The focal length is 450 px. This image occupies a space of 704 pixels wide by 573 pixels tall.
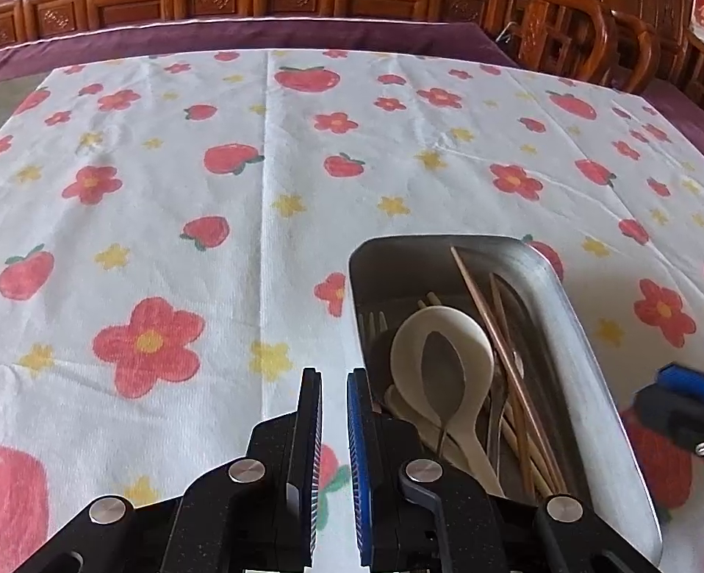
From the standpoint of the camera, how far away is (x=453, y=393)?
0.23 metres

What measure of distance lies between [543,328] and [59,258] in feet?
1.09

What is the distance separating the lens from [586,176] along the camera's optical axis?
430 millimetres

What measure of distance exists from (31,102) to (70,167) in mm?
214

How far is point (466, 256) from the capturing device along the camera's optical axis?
0.26 meters

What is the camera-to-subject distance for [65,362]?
229 millimetres

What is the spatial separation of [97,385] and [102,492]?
0.07m

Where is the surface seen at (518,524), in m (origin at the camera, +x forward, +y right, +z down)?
(0.073, 0.032, 0.045)

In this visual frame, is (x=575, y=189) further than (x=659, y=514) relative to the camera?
Yes

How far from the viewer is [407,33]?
3.276 ft

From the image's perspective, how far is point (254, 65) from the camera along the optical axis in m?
0.52

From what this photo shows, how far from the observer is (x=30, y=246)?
0.28m

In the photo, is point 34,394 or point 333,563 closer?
point 333,563

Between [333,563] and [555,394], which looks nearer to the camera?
[333,563]

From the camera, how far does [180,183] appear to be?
348 mm

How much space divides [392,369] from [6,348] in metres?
0.24

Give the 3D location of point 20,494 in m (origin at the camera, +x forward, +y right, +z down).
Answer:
(0.172, -0.173, 0.112)

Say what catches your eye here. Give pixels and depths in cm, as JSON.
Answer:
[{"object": "spoon", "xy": [435, 350], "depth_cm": 23.4}]
